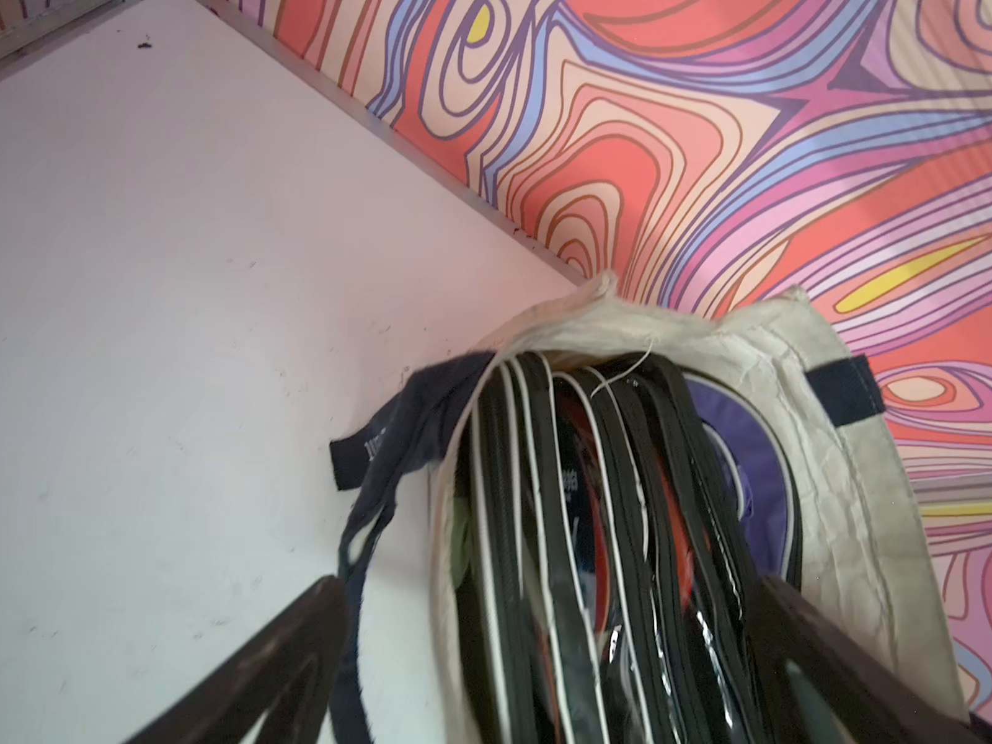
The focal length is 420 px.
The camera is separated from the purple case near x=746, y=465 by 0.300 meters.
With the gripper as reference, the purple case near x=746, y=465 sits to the right.
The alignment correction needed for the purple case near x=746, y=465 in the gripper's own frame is 0.147 meters right and 0.107 meters down.
